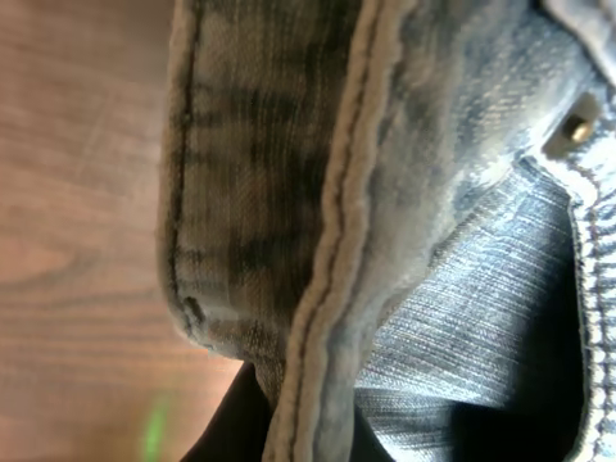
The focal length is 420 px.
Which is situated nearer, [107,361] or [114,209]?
[114,209]

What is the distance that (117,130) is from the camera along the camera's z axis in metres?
0.092

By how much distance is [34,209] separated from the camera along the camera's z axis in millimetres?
107

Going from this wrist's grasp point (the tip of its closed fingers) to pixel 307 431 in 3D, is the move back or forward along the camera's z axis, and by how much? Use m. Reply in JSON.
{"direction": "back", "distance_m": 0.031}

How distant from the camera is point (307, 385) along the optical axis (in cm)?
6.4

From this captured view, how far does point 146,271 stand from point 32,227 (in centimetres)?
3.3

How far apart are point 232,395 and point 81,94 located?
69 mm

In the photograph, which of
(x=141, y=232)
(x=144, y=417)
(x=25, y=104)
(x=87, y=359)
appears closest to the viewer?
(x=25, y=104)

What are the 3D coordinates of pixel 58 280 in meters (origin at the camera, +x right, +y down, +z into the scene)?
(-0.077, 0.015, 0.125)

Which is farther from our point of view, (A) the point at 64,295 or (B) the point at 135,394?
(B) the point at 135,394

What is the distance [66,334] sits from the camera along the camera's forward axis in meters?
0.144

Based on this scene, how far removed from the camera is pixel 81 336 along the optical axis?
0.144 metres

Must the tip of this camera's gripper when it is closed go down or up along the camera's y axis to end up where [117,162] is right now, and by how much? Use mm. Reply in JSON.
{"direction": "up", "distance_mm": 50}

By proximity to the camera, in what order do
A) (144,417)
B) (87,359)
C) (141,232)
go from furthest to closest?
(144,417), (87,359), (141,232)

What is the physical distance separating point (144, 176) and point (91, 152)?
0.013 metres

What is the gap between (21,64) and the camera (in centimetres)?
8.3

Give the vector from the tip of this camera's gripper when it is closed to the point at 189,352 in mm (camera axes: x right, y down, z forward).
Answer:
(-38, 10, 55)

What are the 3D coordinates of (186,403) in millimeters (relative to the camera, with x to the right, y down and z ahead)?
(-52, 74, 176)

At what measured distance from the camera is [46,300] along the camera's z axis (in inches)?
5.18

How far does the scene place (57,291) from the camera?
0.129 meters

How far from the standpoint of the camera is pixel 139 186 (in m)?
0.102

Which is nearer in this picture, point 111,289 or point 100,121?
point 100,121

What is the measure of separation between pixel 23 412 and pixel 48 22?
7.18 inches

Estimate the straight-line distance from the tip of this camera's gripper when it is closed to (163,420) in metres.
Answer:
0.123

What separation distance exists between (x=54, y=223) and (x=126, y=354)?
0.063 metres

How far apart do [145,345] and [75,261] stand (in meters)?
0.044

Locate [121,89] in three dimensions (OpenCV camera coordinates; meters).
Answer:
(-0.039, -0.030, 0.086)
